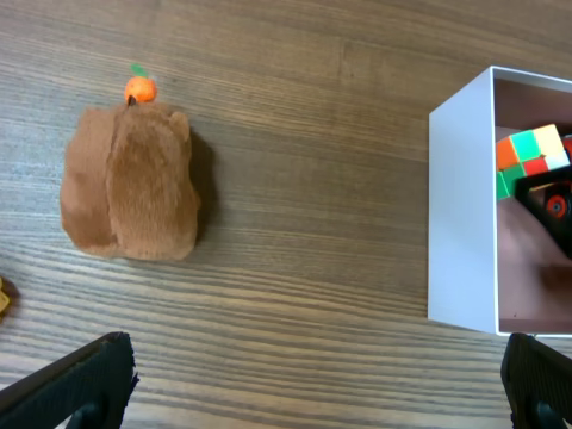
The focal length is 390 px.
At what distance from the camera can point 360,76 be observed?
1.160 feet

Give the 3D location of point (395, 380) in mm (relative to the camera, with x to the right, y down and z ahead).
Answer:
(92, 140, 316)

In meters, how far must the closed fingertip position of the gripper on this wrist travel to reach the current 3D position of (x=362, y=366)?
0.245

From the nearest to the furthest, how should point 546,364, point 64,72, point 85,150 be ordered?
point 546,364 → point 85,150 → point 64,72

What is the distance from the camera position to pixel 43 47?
319 millimetres

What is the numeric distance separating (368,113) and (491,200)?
0.144 metres

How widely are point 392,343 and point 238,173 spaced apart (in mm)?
193

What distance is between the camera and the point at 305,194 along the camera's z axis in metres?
0.329

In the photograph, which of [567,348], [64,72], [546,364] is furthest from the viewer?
[567,348]

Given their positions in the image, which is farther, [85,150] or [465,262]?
[465,262]

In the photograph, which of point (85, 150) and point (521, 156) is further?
point (521, 156)

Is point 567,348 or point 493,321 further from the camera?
point 567,348

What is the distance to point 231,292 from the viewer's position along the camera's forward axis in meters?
0.310

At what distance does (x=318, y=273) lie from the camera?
32.1 centimetres

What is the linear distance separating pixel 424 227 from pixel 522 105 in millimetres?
134

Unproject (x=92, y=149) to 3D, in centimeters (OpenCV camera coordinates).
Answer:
(-11.0, -3.7, 23.0)

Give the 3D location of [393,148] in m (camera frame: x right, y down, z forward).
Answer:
(0.099, -0.061, 0.347)

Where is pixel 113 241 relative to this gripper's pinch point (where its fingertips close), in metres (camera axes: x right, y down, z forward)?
(-0.108, -0.018, 0.142)

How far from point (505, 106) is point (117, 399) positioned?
353 mm

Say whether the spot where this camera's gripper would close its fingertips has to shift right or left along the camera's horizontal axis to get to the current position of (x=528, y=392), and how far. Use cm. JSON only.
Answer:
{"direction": "right", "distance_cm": 4.5}

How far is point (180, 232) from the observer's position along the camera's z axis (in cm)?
25.2

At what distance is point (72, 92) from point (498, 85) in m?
0.335

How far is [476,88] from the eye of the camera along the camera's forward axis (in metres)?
0.280

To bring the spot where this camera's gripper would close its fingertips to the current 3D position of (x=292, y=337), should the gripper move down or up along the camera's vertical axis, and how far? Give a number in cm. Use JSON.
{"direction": "down", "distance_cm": 6.5}

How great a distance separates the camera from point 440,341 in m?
0.326

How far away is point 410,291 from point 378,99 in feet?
0.581

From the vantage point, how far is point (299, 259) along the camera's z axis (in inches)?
12.63
